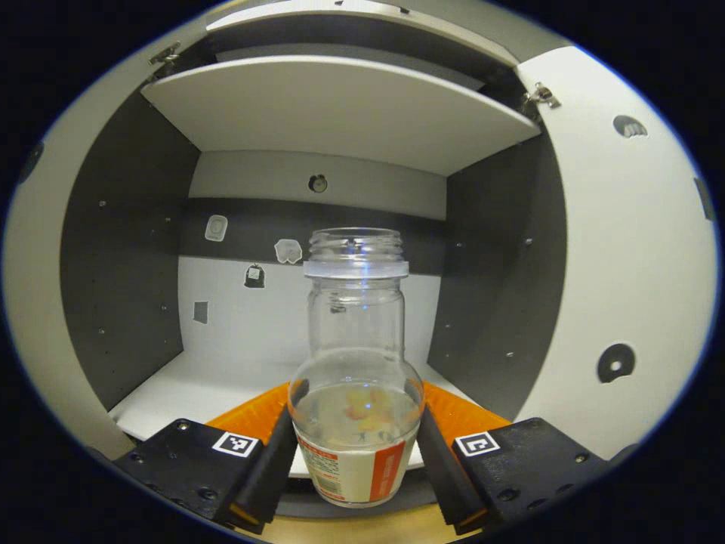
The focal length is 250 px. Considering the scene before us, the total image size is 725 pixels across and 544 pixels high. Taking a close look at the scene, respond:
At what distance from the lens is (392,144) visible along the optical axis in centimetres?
33.2

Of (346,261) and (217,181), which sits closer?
(346,261)

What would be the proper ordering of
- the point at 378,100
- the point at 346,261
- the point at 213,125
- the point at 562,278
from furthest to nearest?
1. the point at 213,125
2. the point at 378,100
3. the point at 562,278
4. the point at 346,261

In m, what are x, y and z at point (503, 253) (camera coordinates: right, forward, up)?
(0.187, 0.281, 0.028)

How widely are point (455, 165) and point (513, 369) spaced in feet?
1.245

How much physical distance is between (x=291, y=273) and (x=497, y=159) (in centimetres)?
38.5

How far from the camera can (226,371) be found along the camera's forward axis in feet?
1.063

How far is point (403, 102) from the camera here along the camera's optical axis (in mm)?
212

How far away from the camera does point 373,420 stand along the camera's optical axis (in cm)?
8.1

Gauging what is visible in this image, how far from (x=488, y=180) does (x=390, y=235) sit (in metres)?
0.321

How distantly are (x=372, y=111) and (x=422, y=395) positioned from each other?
1.075 ft

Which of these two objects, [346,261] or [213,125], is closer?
[346,261]

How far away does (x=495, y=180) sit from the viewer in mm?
295

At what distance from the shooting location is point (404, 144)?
328 mm

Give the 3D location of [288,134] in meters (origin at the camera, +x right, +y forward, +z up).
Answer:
(-0.114, 0.305, 0.244)

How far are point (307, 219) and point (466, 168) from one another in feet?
0.982

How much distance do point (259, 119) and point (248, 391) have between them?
1.454 ft

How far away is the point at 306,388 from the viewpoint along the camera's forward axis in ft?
0.301

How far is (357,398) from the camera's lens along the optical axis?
0.085 meters

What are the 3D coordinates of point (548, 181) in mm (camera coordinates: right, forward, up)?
(210, 193, 116)

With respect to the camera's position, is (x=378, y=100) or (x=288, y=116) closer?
(x=378, y=100)

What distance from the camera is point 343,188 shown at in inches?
15.37

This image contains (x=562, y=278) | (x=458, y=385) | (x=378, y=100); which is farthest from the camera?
(x=458, y=385)
